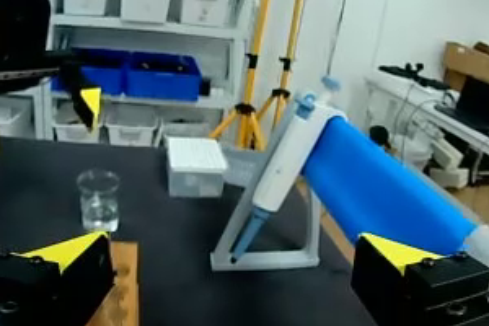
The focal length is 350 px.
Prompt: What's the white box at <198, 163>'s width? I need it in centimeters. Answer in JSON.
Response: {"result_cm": 11.3}

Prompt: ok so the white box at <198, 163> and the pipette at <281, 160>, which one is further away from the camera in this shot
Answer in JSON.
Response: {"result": "white box"}

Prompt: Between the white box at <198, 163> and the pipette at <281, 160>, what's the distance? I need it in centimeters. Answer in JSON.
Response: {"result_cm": 32.1}

